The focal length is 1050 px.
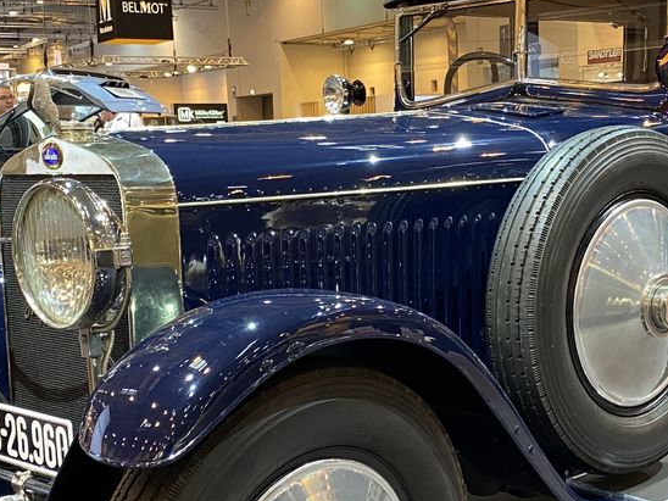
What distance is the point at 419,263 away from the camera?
267cm

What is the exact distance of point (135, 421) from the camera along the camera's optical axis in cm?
172

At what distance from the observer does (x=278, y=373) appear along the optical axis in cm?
189

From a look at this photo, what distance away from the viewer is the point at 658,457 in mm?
2682

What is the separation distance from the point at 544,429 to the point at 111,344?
1040 millimetres

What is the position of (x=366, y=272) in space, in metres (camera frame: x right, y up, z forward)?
(0.08, -0.06, 2.57)

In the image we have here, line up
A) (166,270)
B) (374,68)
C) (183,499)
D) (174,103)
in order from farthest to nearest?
(174,103) > (374,68) > (166,270) > (183,499)

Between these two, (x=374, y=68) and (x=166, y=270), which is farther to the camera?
(x=374, y=68)

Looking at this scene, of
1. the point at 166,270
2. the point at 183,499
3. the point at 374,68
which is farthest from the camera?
the point at 374,68

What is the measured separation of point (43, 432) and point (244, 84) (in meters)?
23.6

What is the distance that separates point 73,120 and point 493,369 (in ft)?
3.81

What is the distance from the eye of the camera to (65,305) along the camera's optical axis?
2184 mm

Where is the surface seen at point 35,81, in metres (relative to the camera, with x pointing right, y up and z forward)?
(-0.69, 0.39, 2.55)

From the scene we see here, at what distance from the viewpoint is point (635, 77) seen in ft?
10.5

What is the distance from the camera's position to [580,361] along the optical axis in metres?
2.57

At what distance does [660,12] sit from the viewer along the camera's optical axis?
3.14 m

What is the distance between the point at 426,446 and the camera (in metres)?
2.10

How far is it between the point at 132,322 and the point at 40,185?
0.33m

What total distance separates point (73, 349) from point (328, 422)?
759 millimetres

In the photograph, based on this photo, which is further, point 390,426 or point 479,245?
point 479,245

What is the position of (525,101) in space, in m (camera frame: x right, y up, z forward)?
(0.63, 0.48, 3.43)

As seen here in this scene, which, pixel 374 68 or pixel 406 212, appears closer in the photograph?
pixel 406 212

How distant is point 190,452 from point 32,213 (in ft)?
2.36
